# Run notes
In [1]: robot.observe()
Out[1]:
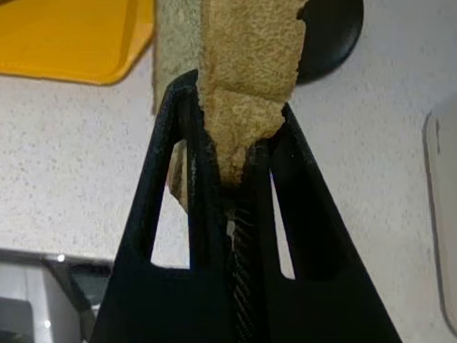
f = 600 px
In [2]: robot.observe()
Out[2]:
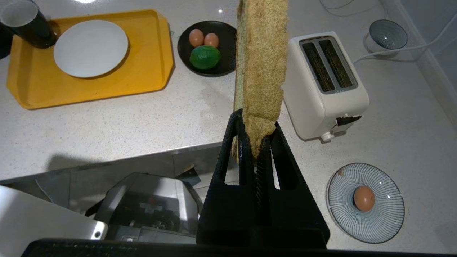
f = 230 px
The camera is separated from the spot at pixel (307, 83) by 19.7 inches.
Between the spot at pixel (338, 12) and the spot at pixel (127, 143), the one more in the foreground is the spot at pixel (127, 143).
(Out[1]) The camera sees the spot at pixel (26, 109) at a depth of 23.4 inches.
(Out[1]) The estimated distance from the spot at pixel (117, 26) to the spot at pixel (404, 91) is 12.5 inches.
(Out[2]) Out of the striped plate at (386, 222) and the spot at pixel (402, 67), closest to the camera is the striped plate at (386, 222).
